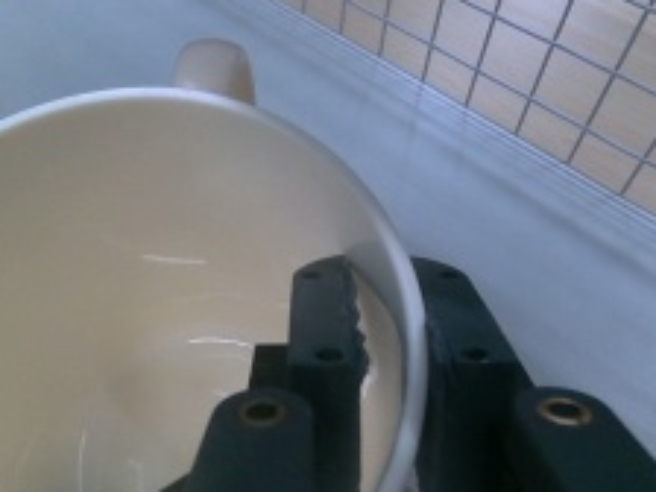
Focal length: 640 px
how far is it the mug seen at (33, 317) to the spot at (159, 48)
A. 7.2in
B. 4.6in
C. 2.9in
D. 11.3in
A.
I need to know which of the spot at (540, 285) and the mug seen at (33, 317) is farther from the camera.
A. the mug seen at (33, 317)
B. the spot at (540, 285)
B.
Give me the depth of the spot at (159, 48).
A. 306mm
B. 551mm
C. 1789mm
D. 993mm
A.
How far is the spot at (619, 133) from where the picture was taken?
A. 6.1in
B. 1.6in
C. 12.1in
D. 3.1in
C.
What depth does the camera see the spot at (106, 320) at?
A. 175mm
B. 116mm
A.
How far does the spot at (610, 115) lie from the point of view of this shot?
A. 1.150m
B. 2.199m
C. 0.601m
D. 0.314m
D.
